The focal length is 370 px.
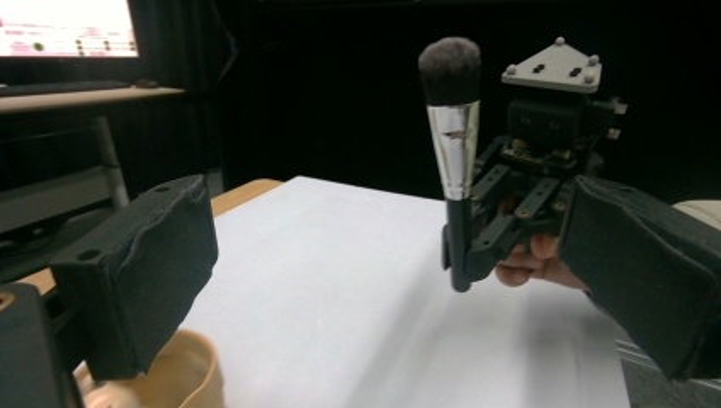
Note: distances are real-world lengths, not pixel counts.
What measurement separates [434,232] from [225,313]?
286 millimetres

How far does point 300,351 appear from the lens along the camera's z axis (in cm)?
30.8

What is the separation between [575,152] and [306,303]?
0.266m

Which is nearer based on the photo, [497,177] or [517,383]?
[497,177]

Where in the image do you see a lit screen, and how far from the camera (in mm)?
(68,26), 1407 mm

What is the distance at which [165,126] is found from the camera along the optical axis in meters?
2.289

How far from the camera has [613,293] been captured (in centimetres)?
7.7

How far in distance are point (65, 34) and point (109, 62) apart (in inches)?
6.97

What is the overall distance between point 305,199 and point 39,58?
144.0 cm

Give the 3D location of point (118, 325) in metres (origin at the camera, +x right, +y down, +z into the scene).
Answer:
(-0.041, 0.020, 0.061)

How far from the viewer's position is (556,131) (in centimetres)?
23.7

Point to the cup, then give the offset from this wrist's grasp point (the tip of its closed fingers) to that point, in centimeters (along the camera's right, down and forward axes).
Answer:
(182,374), offset (-11.9, 10.3, 11.3)

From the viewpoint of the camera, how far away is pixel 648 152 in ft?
2.578

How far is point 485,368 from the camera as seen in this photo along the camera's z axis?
29.1 cm

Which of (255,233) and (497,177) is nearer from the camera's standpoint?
(497,177)

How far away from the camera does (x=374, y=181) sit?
1225 mm

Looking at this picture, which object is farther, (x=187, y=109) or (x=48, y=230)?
(x=187, y=109)

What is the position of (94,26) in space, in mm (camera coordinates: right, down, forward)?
(-1075, -720, 1478)

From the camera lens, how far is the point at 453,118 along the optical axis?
14.4 cm
